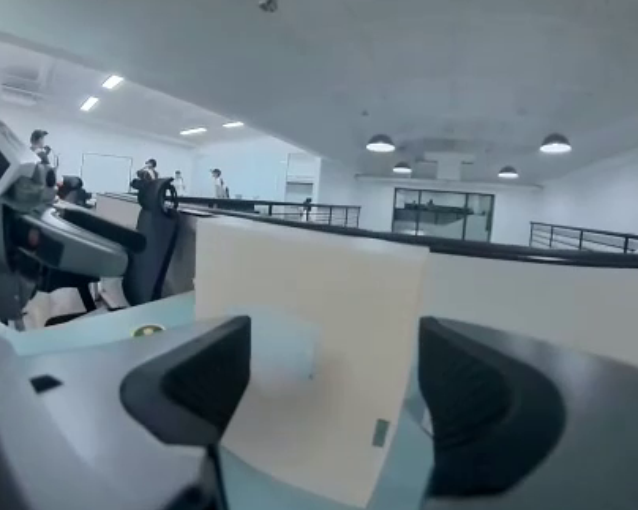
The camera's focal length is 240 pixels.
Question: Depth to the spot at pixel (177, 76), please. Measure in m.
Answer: 1.948 m.

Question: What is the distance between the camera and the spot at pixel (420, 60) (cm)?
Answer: 277.9 cm.

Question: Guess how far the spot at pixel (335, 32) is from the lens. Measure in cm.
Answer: 239.1 cm.

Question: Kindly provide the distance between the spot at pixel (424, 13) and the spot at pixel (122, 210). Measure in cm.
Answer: 384.6 cm.

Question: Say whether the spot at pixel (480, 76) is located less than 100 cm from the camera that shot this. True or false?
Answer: False.

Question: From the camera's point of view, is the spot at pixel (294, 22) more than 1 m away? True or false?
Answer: True.

